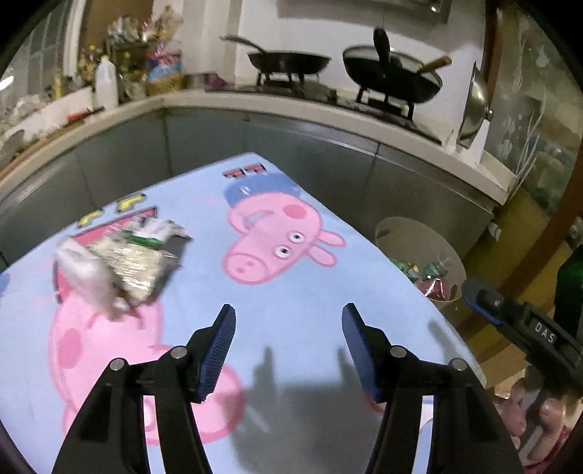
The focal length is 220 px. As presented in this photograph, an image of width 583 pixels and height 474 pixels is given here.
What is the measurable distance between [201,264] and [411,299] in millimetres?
263

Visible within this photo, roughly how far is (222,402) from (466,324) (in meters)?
0.592

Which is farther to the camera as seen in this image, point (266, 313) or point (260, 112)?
point (260, 112)

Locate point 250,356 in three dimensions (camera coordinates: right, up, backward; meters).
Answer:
(-0.035, -0.097, -0.188)

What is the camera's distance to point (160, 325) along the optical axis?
0.190 metres

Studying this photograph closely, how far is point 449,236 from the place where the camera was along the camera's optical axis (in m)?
0.500

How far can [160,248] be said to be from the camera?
21.3 cm

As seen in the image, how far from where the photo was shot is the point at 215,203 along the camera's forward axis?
32.6cm

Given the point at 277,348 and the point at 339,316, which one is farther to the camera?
the point at 339,316

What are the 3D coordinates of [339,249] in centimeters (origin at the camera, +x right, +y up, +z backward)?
(6.7, 0.3, -29.4)

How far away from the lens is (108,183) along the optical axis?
55.2cm

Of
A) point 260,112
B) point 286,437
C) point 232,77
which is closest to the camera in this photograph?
point 286,437

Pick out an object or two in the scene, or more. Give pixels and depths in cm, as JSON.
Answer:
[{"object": "cloth", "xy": [328, 291], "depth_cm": 24.8}]

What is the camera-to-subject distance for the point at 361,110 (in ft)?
1.586

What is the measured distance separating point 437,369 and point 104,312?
0.286 metres

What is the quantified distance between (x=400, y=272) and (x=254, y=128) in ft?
1.748

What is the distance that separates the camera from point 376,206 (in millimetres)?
557

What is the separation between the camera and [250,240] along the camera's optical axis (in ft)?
0.933
